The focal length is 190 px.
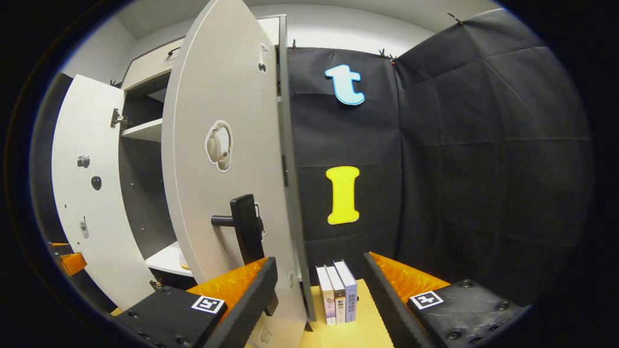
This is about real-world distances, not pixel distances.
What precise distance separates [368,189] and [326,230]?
1.060 ft

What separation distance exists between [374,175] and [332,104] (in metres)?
0.470

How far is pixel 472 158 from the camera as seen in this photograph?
0.552 meters

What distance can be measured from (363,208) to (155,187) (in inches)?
37.59

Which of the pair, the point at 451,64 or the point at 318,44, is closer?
the point at 451,64

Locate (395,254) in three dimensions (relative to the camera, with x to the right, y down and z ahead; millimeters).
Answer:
(534, 576, 997)

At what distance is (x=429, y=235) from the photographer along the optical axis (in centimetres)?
76.8

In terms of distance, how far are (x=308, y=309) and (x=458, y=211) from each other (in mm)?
720

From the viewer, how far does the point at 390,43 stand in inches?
39.36

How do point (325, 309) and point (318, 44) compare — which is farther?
point (318, 44)

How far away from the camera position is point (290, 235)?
0.358 metres

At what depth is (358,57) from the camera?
94.5 centimetres

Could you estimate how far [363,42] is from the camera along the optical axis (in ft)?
3.178

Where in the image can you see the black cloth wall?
[466,162]

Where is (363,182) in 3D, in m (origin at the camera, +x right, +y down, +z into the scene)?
(0.278, 0.052, 0.944)

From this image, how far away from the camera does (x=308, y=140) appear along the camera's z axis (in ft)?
2.926

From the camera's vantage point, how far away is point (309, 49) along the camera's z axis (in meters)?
0.897

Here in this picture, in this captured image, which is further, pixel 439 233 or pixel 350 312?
pixel 439 233

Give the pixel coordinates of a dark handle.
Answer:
[244,227]
